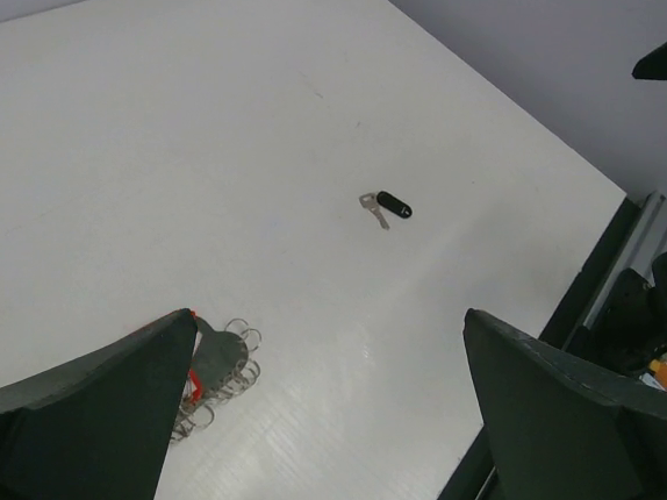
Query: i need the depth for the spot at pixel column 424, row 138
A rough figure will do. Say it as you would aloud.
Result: Six hundred forty-three millimetres.
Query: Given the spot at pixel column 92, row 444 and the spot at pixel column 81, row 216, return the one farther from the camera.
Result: The spot at pixel column 81, row 216.
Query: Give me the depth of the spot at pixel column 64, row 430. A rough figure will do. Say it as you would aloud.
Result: Seventy-seven millimetres.
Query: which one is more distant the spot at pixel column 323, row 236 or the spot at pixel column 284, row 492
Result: The spot at pixel column 323, row 236.
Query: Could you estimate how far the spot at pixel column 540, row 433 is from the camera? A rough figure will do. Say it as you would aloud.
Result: Ninety-four millimetres.
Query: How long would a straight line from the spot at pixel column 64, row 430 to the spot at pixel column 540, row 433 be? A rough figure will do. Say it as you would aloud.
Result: Ninety-two millimetres.
